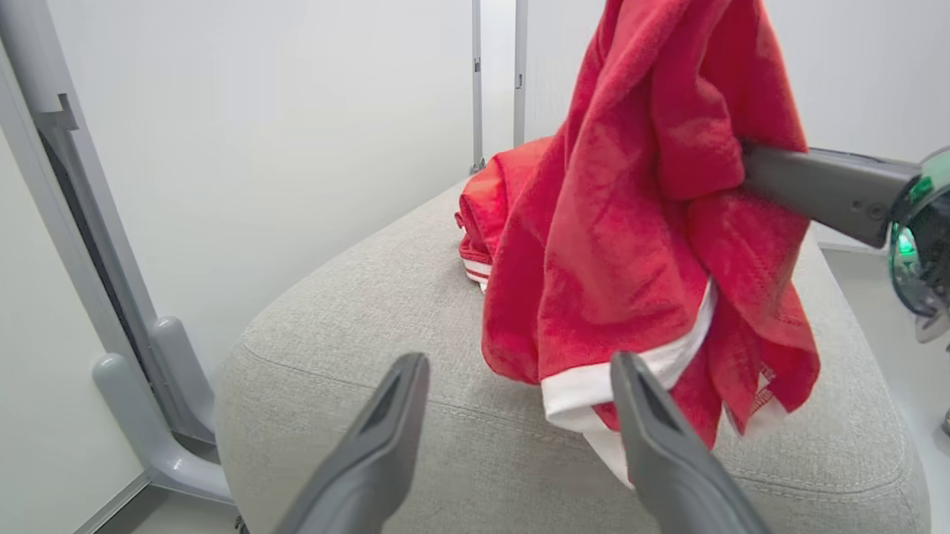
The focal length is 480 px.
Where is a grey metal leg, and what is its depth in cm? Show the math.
Pixel: (132, 388)
Endpoints: (93, 367), (206, 498)
Size in pixels = √((206 − 93)² + (498 − 367)²) = 173 px
Physical size ≈ 19.6 cm
Depth = focal length × physical size / size in pixels = 480 × 19.6 / 173 = 54.4 cm
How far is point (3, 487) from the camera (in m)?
0.429
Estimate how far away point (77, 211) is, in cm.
46.7
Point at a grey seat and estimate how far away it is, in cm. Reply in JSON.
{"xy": [496, 466], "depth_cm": 30.8}
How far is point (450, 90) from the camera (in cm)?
118.5
